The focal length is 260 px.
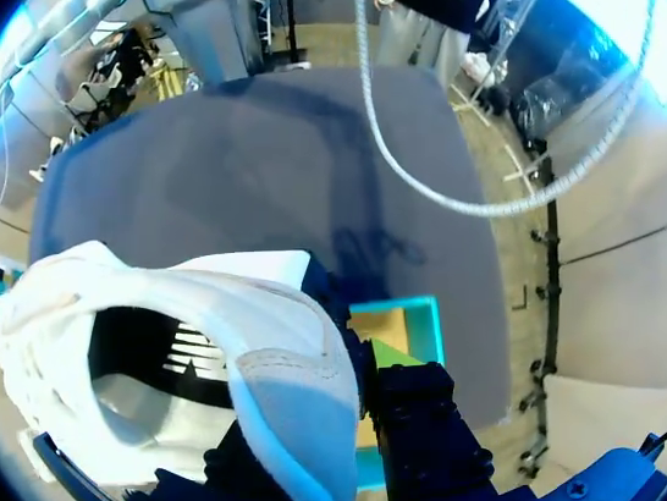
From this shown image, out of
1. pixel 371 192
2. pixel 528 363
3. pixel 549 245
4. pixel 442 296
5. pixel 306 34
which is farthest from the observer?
pixel 306 34

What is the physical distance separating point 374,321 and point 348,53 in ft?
6.762

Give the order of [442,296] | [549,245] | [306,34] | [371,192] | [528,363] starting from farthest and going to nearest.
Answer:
[306,34]
[549,245]
[528,363]
[371,192]
[442,296]

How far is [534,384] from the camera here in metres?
1.111

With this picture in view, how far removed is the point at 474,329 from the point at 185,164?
2.497 ft

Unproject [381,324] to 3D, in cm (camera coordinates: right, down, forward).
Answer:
(8.8, 13.7, 45.9)

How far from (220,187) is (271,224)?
0.508ft

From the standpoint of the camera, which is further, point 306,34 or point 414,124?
point 306,34

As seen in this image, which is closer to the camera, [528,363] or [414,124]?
[414,124]

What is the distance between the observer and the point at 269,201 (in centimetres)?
51.5

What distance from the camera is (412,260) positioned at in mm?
491

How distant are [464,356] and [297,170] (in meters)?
0.526

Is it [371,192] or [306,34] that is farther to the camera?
[306,34]

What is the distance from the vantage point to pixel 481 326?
1.511ft

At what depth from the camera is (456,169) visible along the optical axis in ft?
1.777

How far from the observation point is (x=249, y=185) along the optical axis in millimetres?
523

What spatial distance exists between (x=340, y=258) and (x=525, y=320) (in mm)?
1418

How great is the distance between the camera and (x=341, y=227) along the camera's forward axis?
504 millimetres

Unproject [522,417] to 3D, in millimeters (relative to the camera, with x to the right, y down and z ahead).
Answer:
(1186, 1105, 1065)

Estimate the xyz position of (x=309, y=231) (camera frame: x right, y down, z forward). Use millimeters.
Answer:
(-47, -37, 502)

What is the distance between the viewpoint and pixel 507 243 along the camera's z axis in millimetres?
1314

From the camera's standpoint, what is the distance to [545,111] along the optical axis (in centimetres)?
117.1

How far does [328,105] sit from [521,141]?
180.3cm
